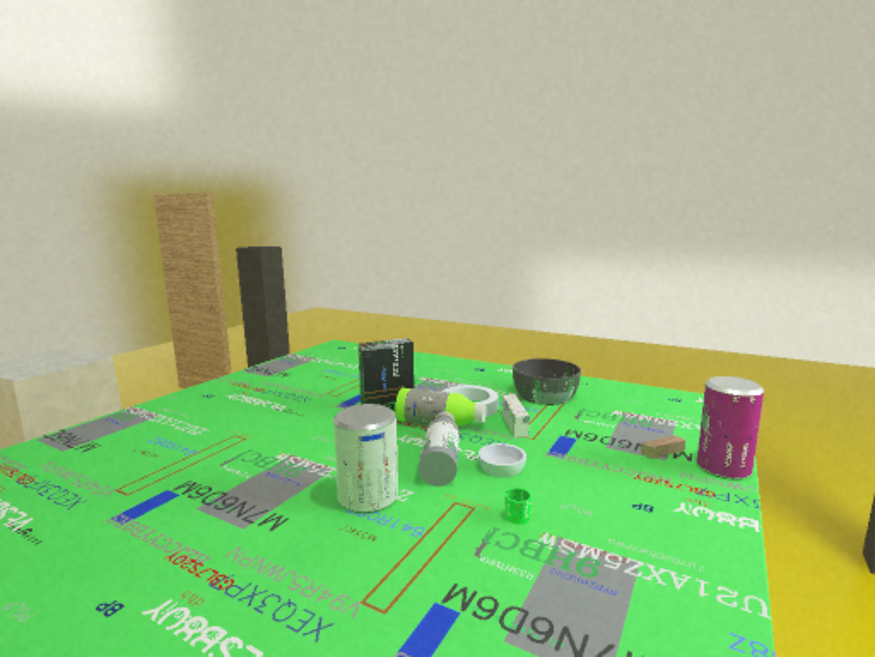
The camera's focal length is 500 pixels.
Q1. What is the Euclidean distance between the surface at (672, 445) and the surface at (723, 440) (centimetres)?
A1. 8.6cm

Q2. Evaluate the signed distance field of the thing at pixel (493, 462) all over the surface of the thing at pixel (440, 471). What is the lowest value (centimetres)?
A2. 2.8cm

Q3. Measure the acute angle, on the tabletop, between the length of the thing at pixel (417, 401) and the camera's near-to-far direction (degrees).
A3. 72°

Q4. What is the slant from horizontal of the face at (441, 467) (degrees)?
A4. 90°

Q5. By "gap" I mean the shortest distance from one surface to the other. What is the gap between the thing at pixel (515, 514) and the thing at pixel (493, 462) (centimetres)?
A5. 6.9cm

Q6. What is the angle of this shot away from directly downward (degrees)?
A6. 77°

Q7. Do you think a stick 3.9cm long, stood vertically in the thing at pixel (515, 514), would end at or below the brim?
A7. no

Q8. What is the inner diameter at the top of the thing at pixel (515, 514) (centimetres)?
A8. 2.6cm

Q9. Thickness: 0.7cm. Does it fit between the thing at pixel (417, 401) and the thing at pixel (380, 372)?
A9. yes

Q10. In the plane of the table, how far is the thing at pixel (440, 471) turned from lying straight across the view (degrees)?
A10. 86°

